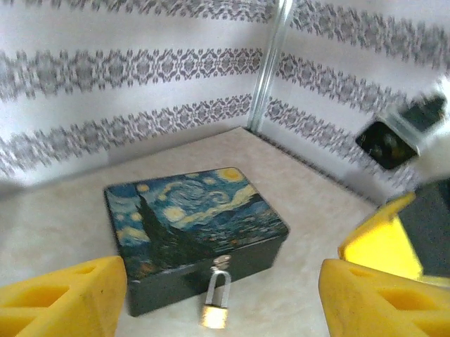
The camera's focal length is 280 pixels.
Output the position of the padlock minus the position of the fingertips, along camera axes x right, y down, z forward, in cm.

(-0.8, 14.7, 26.6)

